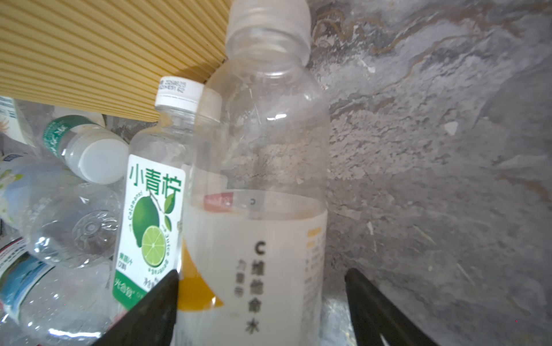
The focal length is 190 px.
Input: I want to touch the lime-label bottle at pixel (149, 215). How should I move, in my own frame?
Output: 2.7 inches to the left, then 0.4 inches up, then 1.3 inches forward
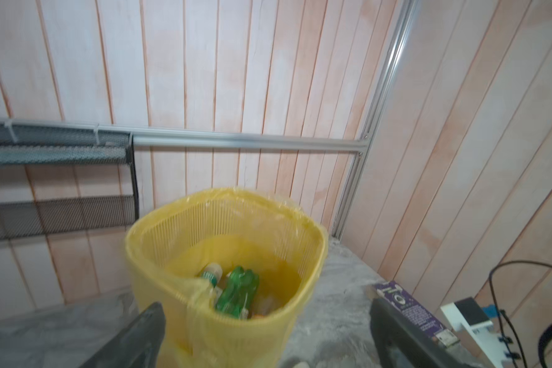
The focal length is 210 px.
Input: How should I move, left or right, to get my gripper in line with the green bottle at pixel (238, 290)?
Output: Left
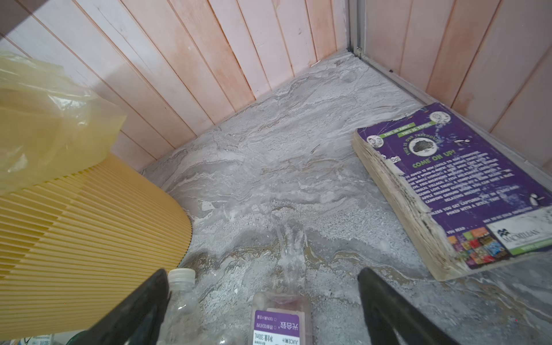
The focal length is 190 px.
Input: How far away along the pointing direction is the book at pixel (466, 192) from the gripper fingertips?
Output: 4.6 inches
